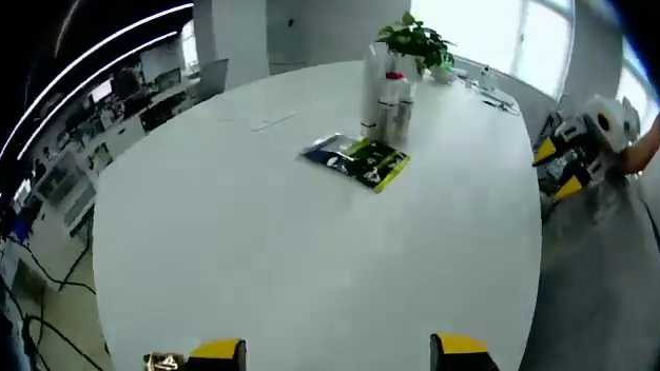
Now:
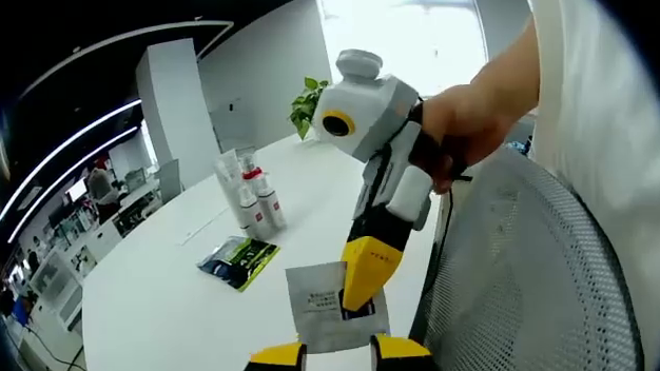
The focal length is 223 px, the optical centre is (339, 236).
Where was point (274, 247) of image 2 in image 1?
[404, 155]
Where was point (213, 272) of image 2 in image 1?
[326, 164]
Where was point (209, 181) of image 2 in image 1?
[274, 81]
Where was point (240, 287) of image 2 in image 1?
[375, 186]
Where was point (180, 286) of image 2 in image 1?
[270, 173]
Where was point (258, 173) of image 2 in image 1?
[400, 77]
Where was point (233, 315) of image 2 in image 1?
[373, 219]
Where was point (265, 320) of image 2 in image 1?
[419, 232]
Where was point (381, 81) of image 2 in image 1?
out of view
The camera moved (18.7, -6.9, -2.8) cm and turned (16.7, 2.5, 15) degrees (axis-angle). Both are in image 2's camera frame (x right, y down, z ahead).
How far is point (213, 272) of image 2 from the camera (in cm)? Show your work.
Same point in image 1: (326, 164)
Lens distortion: too large to triangulate
Depth by eye ~ 36.2 cm
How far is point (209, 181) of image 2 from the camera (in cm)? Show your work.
Same point in image 1: (274, 81)
Lens distortion: too large to triangulate
Depth by eye ~ 95.5 cm
